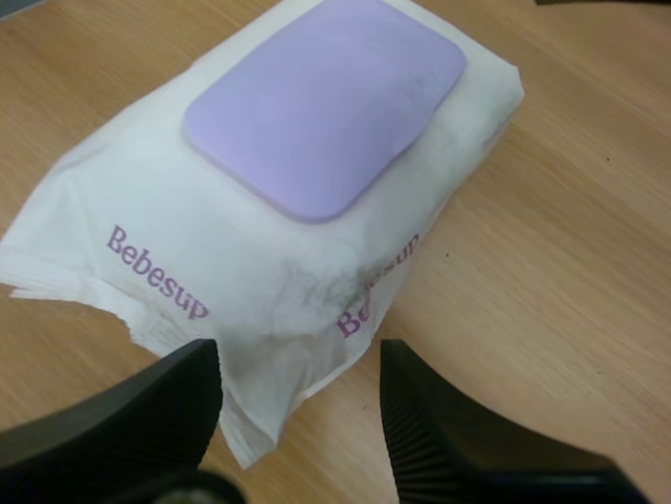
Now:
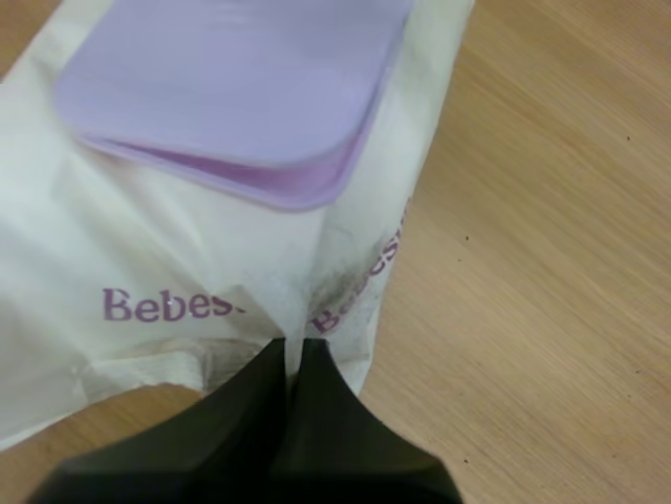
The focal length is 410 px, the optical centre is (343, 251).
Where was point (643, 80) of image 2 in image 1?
[628, 103]
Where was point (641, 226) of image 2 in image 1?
[614, 241]
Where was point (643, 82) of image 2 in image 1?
[628, 105]
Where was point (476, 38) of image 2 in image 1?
hidden
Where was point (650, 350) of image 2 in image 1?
[613, 353]
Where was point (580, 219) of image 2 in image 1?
[554, 236]
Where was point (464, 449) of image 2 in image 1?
hidden
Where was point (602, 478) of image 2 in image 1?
hidden
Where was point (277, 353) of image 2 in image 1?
on the gripper
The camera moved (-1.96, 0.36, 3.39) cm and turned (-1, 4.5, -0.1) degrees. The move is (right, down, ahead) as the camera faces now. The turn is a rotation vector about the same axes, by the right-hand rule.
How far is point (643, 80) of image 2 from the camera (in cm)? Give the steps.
In image 1: (628, 103)
Lens distortion: small
With the camera's turn undone = (628, 103) rotated by (1, -4.5, 0.1) degrees = (584, 103)
Parallax in x = 584 - 643 = -59 px
Pixels from centre = 584 - 343 = 241 px
Depth = (focal length × move right - pixels from centre × move ahead) / parallax = (410 × (-1.96) - 241 × 3.39) / (-59) = (-803.6 - 816.99) / (-59) = -1620.59 / (-59) = 27.5 cm
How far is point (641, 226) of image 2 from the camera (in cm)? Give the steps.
In image 1: (614, 241)
Lens distortion: small
With the camera's turn undone = (614, 241) rotated by (1, -4.5, 0.1) degrees = (570, 235)
Parallax in x = 570 - 641 = -71 px
Pixels from centre = 570 - 343 = 227 px
Depth = (focal length × move right - pixels from centre × move ahead) / parallax = (410 × (-1.96) - 227 × 3.39) / (-71) = (-803.6 - 769.53) / (-71) = -1573.13 / (-71) = 22.2 cm
